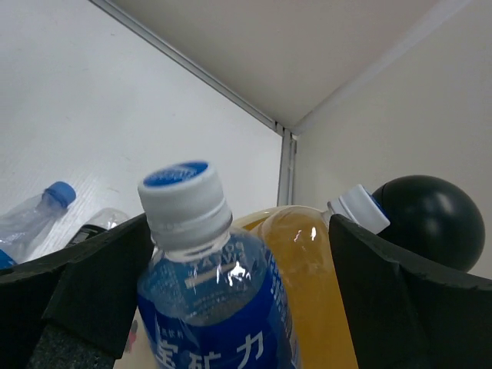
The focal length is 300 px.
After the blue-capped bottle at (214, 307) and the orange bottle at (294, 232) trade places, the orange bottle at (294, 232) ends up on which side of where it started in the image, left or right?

left

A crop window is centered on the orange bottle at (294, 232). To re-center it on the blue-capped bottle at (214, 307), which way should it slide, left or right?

left

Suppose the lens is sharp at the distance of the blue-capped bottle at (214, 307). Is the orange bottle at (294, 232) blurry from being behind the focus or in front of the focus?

behind the focus

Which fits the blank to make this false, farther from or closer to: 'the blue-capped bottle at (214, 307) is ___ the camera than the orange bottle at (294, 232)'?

farther from

